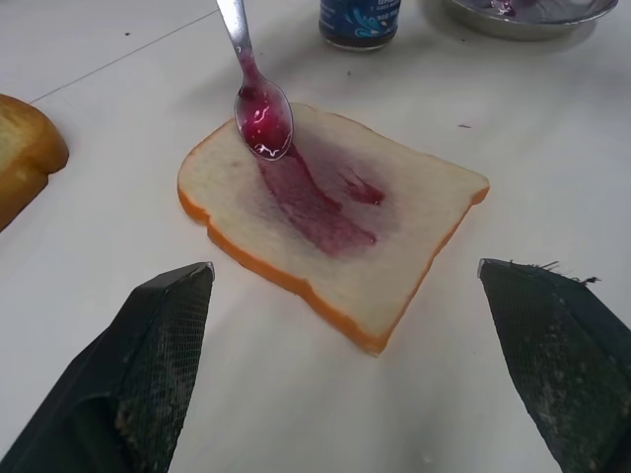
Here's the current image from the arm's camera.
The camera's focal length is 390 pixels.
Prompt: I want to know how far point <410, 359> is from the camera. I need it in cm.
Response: 15.3 centimetres

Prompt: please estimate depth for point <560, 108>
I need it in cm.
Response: 24.3 centimetres

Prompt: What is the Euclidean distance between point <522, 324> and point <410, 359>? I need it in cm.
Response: 7.6 centimetres

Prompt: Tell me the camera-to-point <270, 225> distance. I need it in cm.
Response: 18.0 centimetres

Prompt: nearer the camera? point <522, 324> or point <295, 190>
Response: Point <522, 324>

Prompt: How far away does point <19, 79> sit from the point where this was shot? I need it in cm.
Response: 26.8 centimetres

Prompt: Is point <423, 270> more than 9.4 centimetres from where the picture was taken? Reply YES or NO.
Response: YES

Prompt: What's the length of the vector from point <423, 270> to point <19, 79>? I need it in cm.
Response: 29.9 centimetres

